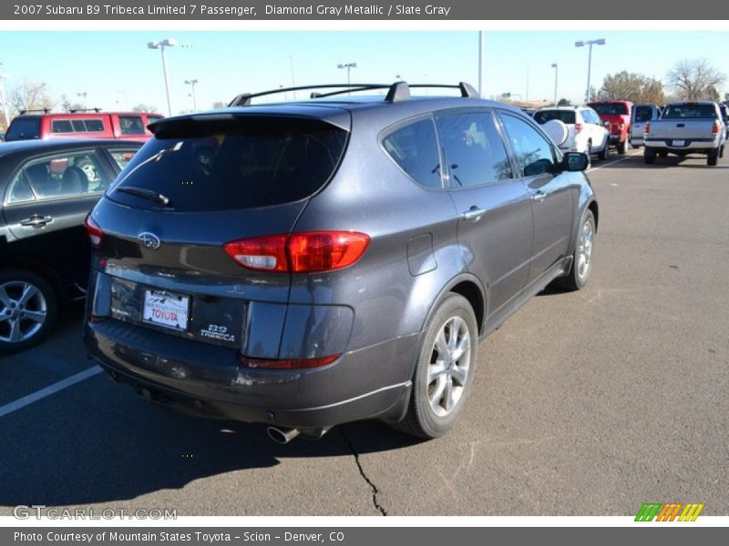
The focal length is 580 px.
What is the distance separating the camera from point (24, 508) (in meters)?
2.84

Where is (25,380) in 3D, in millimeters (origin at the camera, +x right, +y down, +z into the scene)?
(-2424, 771, 4172)

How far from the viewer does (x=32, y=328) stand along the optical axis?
480 centimetres

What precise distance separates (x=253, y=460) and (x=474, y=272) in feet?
5.33

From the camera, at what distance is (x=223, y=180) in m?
2.77

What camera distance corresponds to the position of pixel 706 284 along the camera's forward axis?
6020mm

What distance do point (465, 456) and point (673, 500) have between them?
100 centimetres

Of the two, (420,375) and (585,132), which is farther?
(585,132)

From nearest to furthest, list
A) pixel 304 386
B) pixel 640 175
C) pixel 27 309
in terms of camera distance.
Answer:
1. pixel 304 386
2. pixel 27 309
3. pixel 640 175

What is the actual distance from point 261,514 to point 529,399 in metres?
1.86

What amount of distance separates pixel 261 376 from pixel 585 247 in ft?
14.3

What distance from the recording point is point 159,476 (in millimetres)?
3041

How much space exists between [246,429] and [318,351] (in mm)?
1241

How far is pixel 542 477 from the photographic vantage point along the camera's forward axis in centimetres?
295

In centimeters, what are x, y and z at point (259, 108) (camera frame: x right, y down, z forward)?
(-55, -87, 307)

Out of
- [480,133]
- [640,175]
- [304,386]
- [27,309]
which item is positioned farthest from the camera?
[640,175]

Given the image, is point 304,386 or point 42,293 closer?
point 304,386

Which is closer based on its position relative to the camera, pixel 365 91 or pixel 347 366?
pixel 347 366

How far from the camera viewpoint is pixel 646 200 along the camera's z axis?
11672 mm

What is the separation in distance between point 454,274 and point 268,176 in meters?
1.13

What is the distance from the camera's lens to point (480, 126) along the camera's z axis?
391cm

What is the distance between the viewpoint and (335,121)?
278 cm

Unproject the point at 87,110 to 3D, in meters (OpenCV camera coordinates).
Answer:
(-8.08, -4.73, 17.00)
